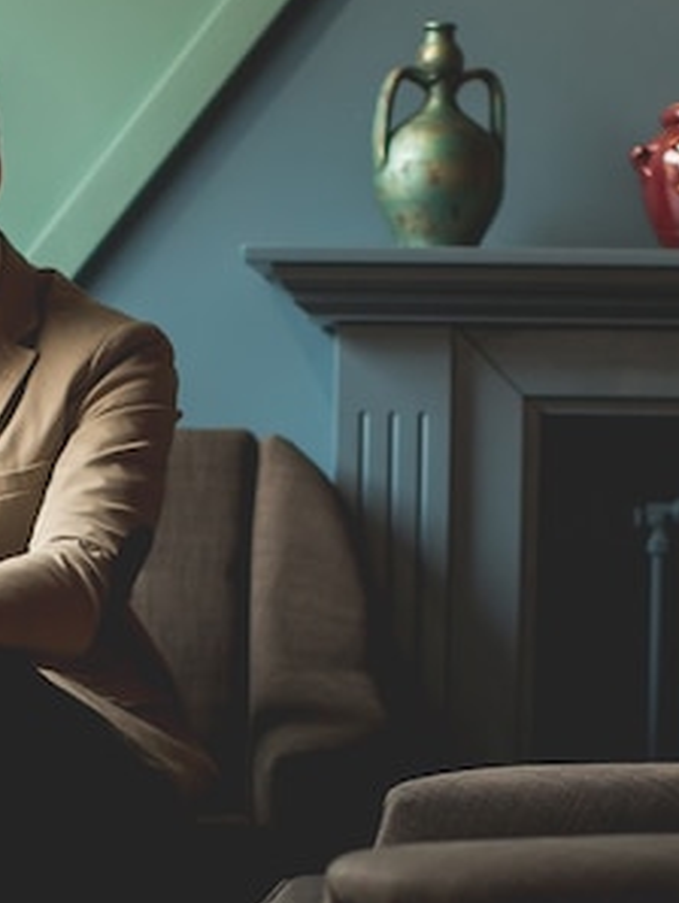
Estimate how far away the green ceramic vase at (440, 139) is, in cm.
315.6
